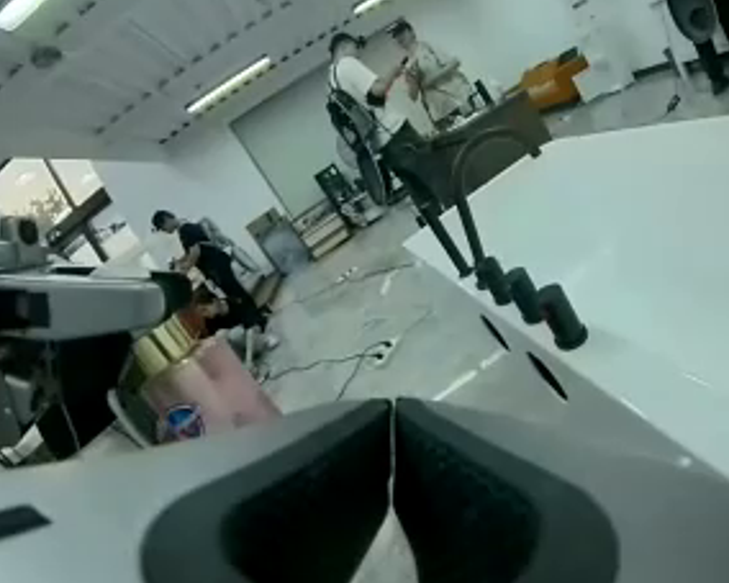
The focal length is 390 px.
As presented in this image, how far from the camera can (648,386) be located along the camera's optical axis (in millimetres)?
366

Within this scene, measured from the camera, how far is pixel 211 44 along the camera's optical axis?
12.194 ft

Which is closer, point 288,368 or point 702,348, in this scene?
point 702,348

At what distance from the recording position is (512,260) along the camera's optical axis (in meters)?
1.368

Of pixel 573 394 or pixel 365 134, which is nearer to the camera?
pixel 573 394

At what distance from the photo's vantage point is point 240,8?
3.295m

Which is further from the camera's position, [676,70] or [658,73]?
[658,73]

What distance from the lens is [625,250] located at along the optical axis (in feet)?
3.874

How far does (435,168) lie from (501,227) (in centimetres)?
119.2

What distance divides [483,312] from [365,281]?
2.598 meters

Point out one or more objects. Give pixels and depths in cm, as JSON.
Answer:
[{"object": "bottle", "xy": [196, 399], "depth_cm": 21.5}]

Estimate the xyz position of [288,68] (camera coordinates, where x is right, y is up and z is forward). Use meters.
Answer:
(-1.088, 2.983, 4.678)

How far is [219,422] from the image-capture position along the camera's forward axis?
0.708ft

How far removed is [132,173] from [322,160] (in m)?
2.629

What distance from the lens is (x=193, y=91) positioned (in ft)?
13.956

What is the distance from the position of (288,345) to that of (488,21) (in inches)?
194.54

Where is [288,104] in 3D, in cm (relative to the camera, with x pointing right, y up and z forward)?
(-108.0, 251.9, 486.3)

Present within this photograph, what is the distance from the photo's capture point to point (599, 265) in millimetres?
1289
